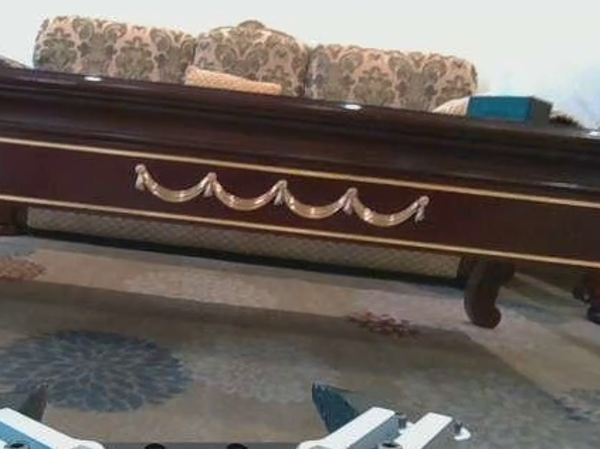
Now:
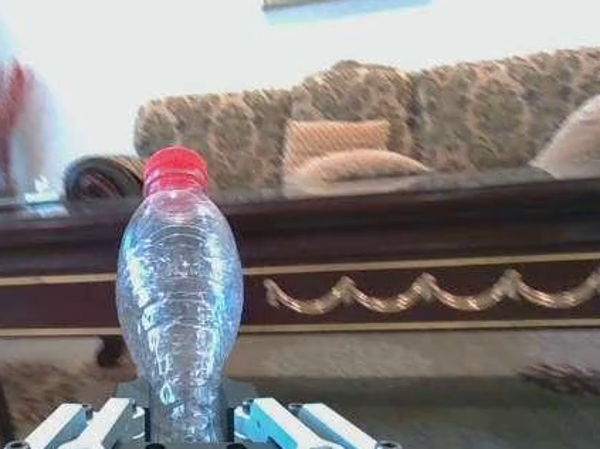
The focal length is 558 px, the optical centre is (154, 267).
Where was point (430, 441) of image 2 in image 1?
[262, 354]
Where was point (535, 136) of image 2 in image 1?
hidden
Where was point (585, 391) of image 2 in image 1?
[393, 333]
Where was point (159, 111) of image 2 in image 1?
[64, 27]
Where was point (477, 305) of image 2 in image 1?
[317, 214]
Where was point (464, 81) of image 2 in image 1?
[351, 62]
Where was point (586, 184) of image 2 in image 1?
[422, 118]
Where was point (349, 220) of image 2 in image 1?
[223, 116]
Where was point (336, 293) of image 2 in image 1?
[200, 186]
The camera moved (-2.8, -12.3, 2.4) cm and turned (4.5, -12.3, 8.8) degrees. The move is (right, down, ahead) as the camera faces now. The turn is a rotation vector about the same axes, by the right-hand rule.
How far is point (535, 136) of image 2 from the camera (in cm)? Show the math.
Match in image 1: hidden, so can't triangulate
Depth ≈ 225.3 cm
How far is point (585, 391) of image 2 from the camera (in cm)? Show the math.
Match in image 1: (393, 333)
Lens distortion: too large to triangulate
Depth ≈ 125.4 cm
